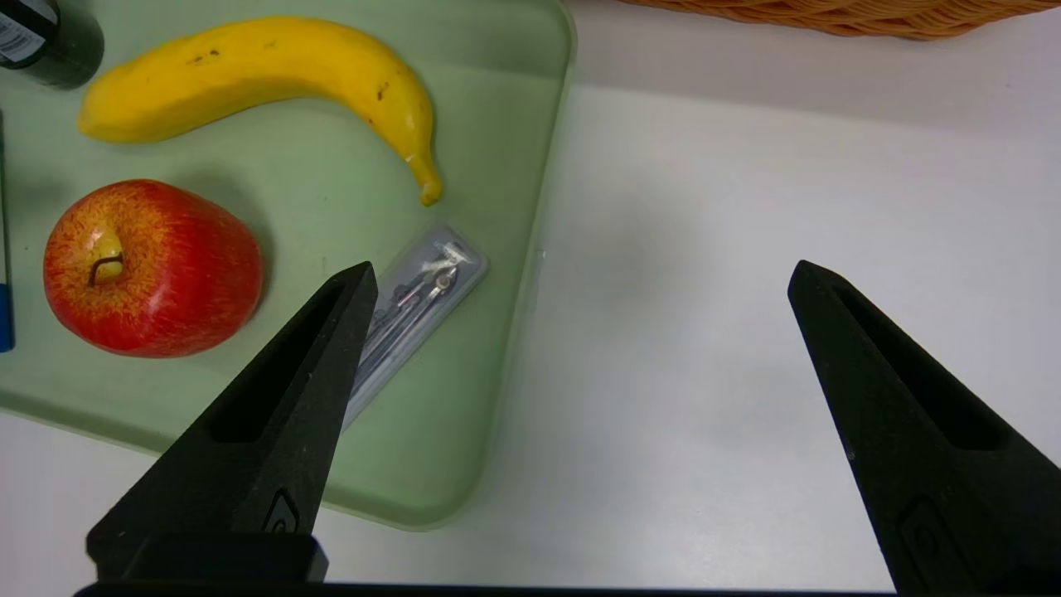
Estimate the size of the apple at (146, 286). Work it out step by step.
Real size ≈ 7.4 cm
Edge pixels: (122, 354), (182, 189)
Size in the image = sqrt((182 - 122)^2 + (354 - 189)^2) = 176 px
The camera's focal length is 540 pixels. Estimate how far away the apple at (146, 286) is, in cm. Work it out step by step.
Distance from the camera = focal length * real size / size in the image = 540 * 7.4 / 176 = 22.7 cm
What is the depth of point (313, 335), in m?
0.095
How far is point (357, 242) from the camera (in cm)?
27.6
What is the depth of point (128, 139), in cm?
28.3
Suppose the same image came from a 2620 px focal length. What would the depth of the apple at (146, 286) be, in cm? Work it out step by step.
Distance from the camera = focal length * real size / size in the image = 2620 * 7.4 / 176 = 110.2 cm
